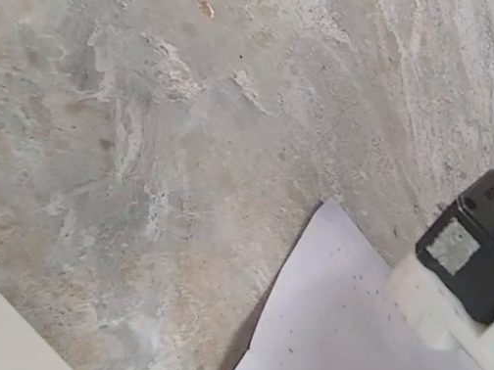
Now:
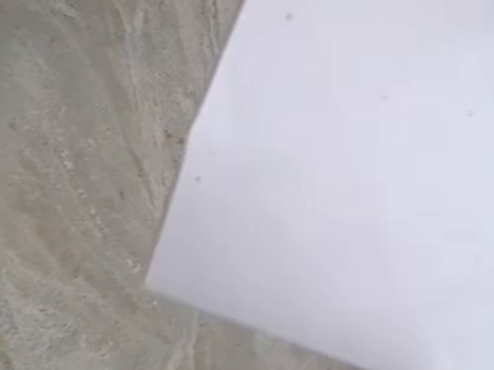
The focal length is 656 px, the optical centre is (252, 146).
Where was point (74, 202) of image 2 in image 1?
[343, 238]
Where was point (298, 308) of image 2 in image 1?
moved
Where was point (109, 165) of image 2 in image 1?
[381, 200]
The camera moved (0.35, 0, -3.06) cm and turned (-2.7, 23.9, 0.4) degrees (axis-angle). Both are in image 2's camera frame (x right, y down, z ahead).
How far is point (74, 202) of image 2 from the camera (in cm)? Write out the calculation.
Same point in image 1: (343, 238)
Lens distortion: small, but non-square pixels can throw off triangulation
Depth by eye ~ 33.7 cm
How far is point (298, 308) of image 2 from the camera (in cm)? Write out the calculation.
Same point in image 1: it moved, so can't triangulate
Depth by eye ~ 10.3 cm
